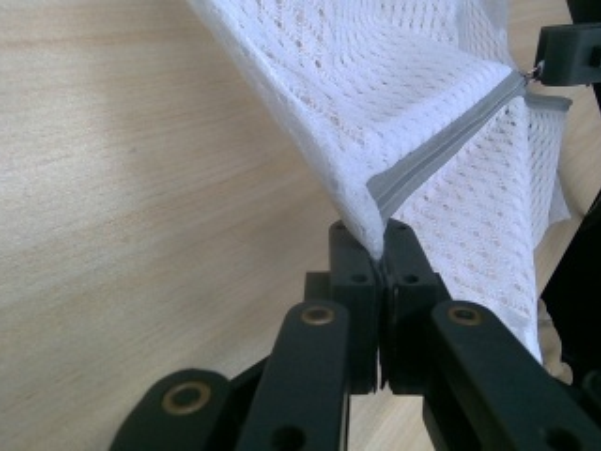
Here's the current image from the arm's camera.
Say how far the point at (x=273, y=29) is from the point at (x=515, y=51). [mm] roughly 270mm
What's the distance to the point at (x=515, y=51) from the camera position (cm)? About 32.5cm from the camera.
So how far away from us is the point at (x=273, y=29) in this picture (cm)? About 14.6cm from the camera.
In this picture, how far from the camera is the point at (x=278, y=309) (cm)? Roughly 13.8cm from the viewpoint.
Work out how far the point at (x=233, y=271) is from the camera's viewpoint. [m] About 0.129m from the camera.
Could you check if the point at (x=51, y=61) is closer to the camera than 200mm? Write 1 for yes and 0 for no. 1
